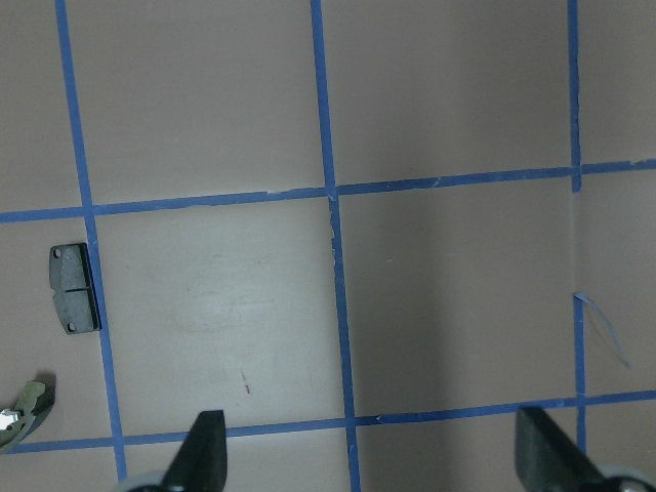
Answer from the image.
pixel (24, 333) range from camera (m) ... 0.475
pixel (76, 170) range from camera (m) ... 0.459
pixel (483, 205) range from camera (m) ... 0.470
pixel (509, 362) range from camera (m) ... 0.488
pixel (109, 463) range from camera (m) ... 0.492
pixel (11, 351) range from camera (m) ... 0.476
